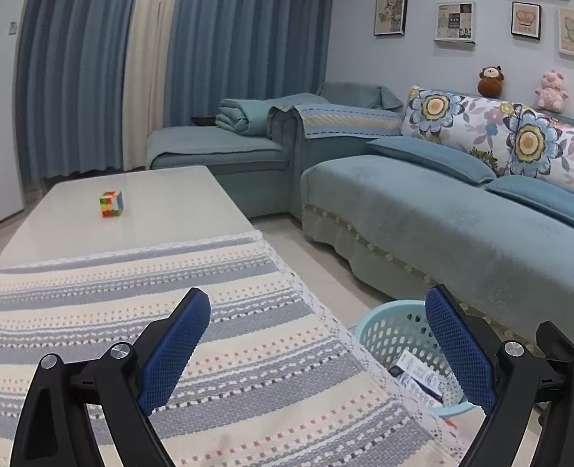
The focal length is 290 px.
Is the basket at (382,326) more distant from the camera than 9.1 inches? Yes.
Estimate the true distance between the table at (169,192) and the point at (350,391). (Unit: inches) About 31.0 inches.
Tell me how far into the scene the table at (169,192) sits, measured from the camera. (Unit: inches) About 34.0 inches.
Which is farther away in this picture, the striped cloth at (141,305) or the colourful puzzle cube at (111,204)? The colourful puzzle cube.
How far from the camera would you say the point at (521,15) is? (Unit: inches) About 31.6 inches.
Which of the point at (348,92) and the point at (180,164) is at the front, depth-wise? The point at (180,164).
